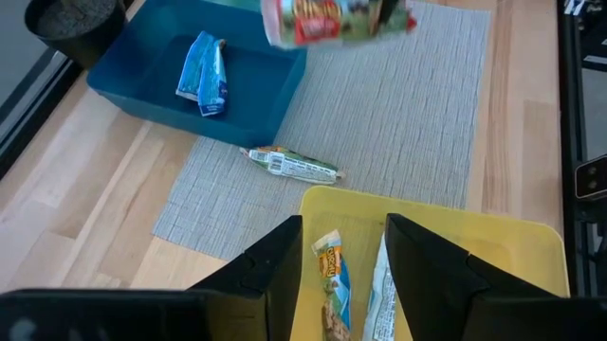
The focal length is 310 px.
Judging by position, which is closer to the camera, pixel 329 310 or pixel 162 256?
pixel 329 310

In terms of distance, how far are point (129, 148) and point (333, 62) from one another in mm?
326

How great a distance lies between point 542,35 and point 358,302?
50.4cm

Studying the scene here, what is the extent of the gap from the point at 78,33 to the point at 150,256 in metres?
0.300

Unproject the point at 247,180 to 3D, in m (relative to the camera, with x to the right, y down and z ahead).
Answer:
(-0.077, 0.009, 0.402)

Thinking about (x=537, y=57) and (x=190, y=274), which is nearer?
(x=190, y=274)

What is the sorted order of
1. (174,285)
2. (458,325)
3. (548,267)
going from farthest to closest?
(174,285), (548,267), (458,325)

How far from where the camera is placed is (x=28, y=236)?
0.384 m

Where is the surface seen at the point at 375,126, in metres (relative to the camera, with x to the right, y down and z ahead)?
(0.096, -0.066, 0.426)

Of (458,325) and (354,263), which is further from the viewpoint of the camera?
(354,263)

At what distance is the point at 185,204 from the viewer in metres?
0.393

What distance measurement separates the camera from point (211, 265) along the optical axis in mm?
362

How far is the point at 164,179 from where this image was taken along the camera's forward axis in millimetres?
408

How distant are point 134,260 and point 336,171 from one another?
265mm

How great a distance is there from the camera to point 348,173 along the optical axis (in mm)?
400

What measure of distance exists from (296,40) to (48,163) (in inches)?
16.68

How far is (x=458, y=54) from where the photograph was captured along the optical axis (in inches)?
18.62

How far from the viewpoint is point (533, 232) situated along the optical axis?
1.009 ft

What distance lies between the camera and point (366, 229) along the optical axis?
36.6 centimetres

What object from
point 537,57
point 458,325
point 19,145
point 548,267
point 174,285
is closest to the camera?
point 458,325

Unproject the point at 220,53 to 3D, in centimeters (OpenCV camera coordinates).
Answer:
(-12.7, -17.8, 45.3)

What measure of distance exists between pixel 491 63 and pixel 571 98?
11.6 centimetres

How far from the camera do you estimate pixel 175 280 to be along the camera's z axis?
35.6 cm
